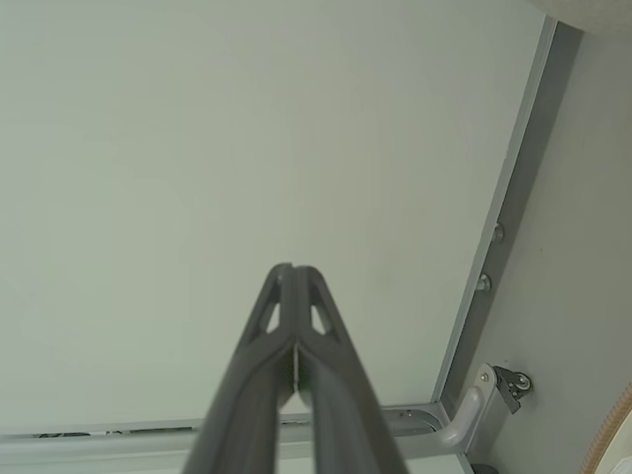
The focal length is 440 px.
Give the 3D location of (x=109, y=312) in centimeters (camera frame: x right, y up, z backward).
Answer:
(-35.9, -13.1, -72.2)

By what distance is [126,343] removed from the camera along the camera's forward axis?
0.767 metres

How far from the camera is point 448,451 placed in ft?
2.703

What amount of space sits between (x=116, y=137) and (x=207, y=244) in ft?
0.702

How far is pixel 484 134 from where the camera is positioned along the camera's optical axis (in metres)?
0.668

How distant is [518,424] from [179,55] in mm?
822

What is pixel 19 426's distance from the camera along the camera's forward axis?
2.753ft

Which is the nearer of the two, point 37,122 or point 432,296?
point 37,122

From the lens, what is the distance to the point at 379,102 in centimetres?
61.9

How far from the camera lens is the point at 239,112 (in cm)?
59.7

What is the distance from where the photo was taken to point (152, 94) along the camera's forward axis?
1.858 feet

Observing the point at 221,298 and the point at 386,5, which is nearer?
the point at 386,5

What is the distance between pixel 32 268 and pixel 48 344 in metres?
0.169

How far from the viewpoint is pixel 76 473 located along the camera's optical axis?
721mm

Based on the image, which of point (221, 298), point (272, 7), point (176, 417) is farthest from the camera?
point (176, 417)

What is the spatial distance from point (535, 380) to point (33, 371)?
0.902m

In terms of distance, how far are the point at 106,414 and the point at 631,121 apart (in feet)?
3.335

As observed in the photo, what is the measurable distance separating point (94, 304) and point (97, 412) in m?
0.293

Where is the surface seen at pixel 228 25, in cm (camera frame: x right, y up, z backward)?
(-11.1, 26.8, -54.1)

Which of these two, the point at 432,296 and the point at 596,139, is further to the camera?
the point at 432,296

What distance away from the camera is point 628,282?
57.4 cm

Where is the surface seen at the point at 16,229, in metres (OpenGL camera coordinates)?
(-0.457, 0.011, -0.620)

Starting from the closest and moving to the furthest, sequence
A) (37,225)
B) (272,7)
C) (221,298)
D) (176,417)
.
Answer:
(272,7)
(37,225)
(221,298)
(176,417)
